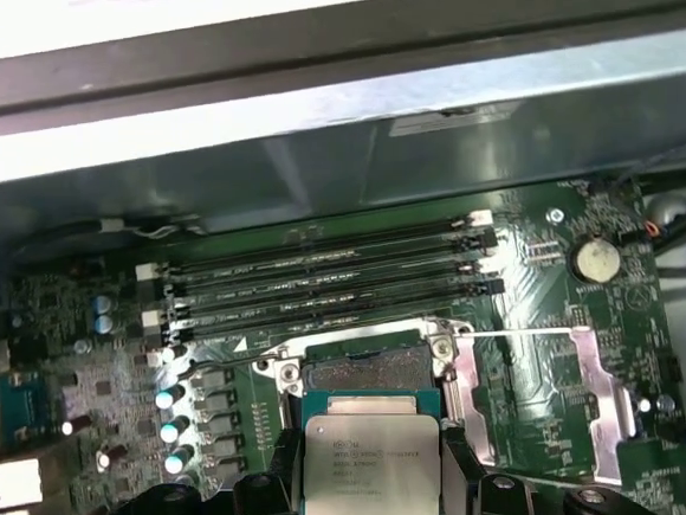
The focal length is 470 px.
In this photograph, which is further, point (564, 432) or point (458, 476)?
point (564, 432)

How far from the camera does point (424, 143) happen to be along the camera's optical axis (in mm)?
130

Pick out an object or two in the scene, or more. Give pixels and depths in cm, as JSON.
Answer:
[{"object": "open socket", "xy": [363, 368], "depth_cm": 21.3}, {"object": "coin battery", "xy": [594, 259], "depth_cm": 21.4}, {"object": "cpu", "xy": [369, 475], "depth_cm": 14.7}]

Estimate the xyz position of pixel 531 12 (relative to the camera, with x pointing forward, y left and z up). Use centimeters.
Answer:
(7.0, -2.9, 3.7)

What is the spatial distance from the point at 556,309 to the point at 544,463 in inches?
2.81

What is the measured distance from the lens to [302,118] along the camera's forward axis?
71 mm

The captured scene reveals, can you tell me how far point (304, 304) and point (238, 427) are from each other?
2.53 inches

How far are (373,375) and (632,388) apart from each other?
4.78 inches

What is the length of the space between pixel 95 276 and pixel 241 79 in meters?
0.184

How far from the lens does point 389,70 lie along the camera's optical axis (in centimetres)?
7.1

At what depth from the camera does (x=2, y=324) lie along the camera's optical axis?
20.6 centimetres

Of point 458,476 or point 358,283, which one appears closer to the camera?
point 458,476

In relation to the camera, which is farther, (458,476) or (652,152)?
(652,152)

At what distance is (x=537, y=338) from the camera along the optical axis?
0.715 ft

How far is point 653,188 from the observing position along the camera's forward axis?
23.9 centimetres

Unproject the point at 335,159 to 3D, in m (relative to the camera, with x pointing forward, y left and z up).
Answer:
(0.131, 0.002, 0.027)

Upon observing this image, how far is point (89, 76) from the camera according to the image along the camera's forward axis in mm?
70

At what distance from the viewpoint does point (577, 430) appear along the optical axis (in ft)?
0.706
